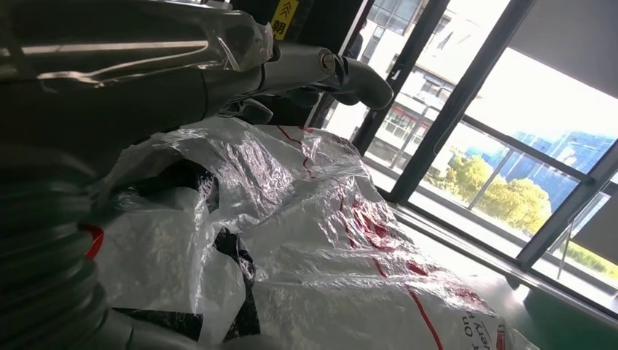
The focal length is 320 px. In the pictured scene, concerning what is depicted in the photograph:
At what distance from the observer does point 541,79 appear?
7.967 feet

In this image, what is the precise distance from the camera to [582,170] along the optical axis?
247.5cm

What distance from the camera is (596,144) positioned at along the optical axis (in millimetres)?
2419

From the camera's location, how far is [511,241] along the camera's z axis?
269.3 cm

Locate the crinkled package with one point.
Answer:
(328, 241)

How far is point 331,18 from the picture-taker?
14.21 inches
